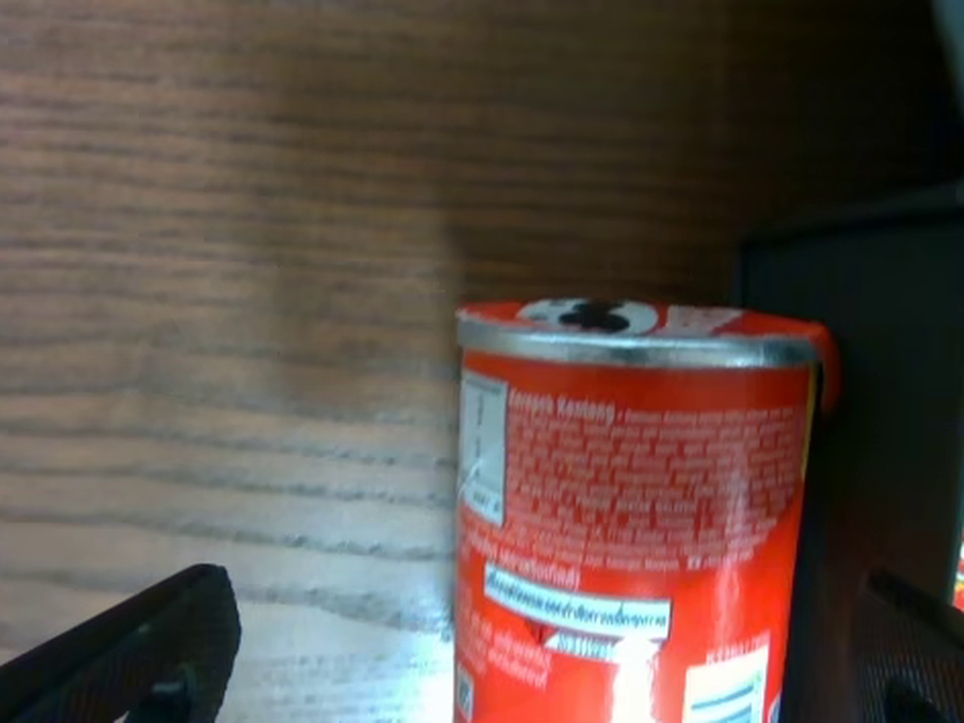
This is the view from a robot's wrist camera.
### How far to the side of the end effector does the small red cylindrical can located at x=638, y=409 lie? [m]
0.016m right

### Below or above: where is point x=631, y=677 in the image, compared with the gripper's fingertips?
below

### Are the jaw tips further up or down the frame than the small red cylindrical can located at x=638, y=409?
down

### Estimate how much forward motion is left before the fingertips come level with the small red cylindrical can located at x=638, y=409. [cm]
1.5cm

